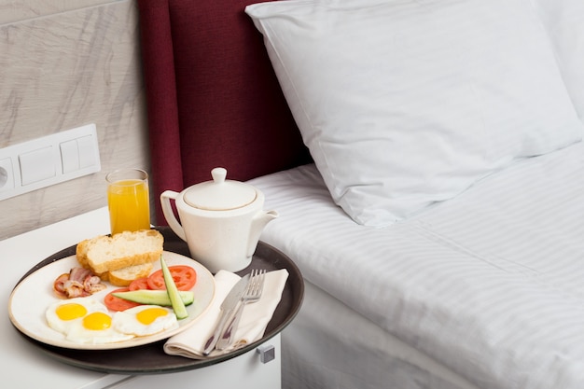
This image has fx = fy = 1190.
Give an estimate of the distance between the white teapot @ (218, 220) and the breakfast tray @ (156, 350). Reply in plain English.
The real-world distance between the white teapot @ (218, 220) and the breakfast tray @ (156, 350) is approximately 0.21 metres.
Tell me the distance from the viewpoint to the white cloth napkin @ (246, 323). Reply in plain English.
The white cloth napkin @ (246, 323) lies at roughly 1.55 metres from the camera.
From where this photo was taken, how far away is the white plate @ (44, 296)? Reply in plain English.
The white plate @ (44, 296) sits 1.57 metres from the camera.
